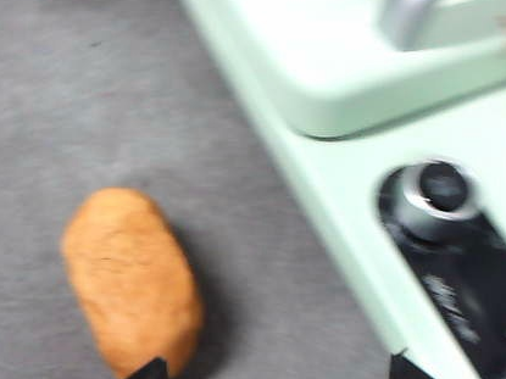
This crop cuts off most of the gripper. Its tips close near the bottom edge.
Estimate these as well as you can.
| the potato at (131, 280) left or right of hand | Left. |
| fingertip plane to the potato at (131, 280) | 109 mm. |
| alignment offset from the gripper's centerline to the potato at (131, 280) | Left by 63 mm and down by 28 mm. |
